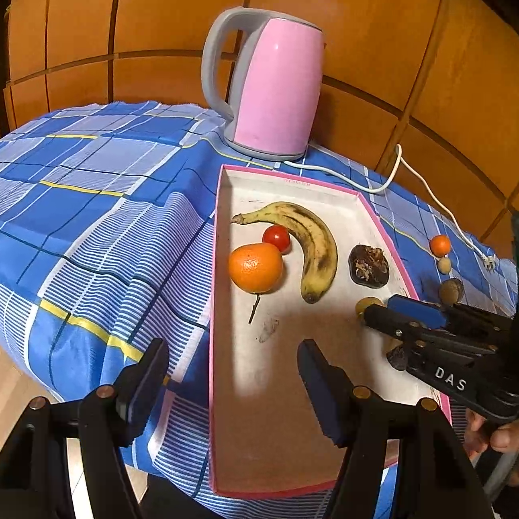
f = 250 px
Determine the physical width of the orange fruit seen at (255, 266). Report lengths in inches. Tell me briefly.
My estimate is 1.5 inches.
From where this photo was taken, how far away is the dark wrinkled fruit seen at (366, 262) in inches? Tell me briefly.
8.2 inches from the camera.
Need depth of the banana from the camera. Report lengths in inches. Tell me briefly.
That's 8.5 inches.
Quick one: depth of the small red tomato seen at (275, 235) in inches? Tell me briefly.
It's 8.3 inches away.
Which object lies further away from the lens, the pink kettle or the orange fruit seen at (255, 266)? Tell me briefly.
The pink kettle is farther.
